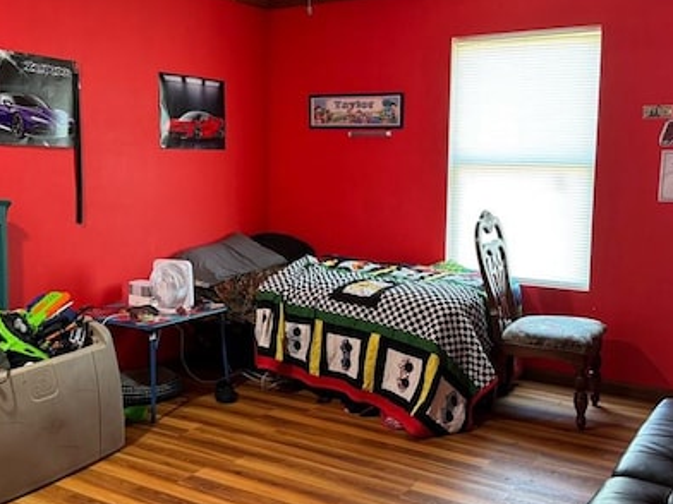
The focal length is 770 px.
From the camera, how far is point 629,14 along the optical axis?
14.3 ft

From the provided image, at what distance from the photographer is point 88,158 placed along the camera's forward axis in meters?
4.37

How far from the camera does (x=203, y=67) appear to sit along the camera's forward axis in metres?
5.15

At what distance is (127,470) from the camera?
3.47 meters

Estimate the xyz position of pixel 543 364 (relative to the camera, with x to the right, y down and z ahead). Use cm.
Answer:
(131, 71, 487)

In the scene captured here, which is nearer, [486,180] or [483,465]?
[483,465]

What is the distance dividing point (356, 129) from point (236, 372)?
189 cm

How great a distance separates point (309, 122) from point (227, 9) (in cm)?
98

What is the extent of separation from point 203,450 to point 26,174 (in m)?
1.73

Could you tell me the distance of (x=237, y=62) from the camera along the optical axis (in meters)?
5.46

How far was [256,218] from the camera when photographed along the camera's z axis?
228 inches

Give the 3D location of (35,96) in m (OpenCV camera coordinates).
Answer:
(-1.60, -0.82, 4.03)

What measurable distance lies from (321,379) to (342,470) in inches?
34.1

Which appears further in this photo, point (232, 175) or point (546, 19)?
point (232, 175)

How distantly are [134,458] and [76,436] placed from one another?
330 millimetres

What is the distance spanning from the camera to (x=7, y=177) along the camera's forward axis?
3.94 metres

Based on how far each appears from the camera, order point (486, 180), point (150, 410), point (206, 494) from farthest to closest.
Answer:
point (486, 180), point (150, 410), point (206, 494)

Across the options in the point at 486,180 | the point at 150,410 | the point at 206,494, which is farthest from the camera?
the point at 486,180

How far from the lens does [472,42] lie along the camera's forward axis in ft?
16.1

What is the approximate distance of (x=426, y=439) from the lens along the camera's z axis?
3891 mm

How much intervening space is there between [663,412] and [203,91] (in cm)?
349

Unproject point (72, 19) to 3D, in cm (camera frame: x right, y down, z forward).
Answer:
(-146, -129, 422)

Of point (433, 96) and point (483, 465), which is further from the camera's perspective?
point (433, 96)
